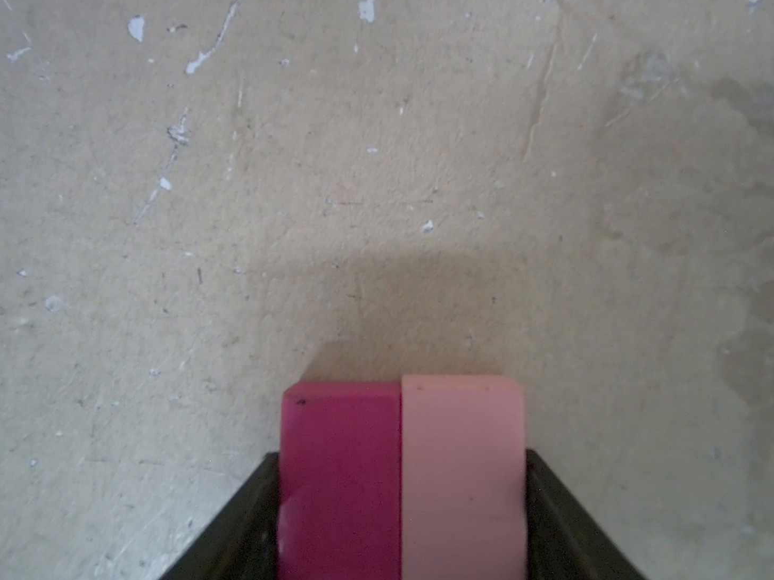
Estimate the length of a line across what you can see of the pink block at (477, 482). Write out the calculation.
Actual size ≈ 2.8 cm
Edges: (402, 483), (525, 482)
Apparent size = √((525 − 402)² + (483 − 482)²) = 123 px
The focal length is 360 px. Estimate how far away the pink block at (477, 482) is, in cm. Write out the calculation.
Depth = focal length × actual size ÷ apparent size = 360 × 2.8 ÷ 123 = 8.2 cm
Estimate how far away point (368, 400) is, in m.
0.085
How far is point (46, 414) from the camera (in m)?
0.100
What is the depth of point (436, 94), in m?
0.108
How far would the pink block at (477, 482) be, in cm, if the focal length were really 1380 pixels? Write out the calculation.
Depth = focal length × actual size ÷ apparent size = 1380 × 2.8 ÷ 123 = 31.4 cm
